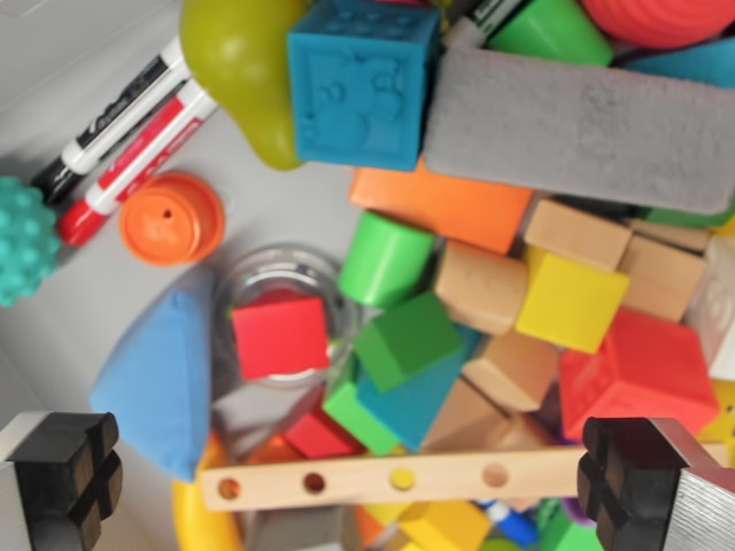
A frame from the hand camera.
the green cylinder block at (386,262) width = 4cm
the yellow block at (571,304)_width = 4cm
